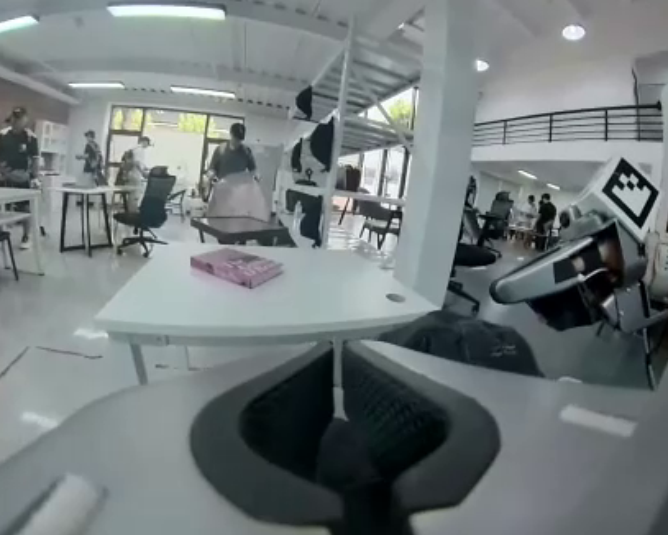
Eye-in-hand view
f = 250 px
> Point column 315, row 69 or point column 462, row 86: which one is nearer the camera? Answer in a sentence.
Point column 462, row 86 is closest.
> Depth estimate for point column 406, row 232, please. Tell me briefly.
Estimated at 1.36 m.
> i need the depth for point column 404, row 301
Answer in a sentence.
The depth is 0.70 m.
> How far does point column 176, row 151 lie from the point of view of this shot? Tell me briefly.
Roughly 4.38 m.
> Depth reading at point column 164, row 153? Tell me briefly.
Estimated at 4.31 m.
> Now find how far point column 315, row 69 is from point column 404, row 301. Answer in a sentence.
It comes to 4.14 m.
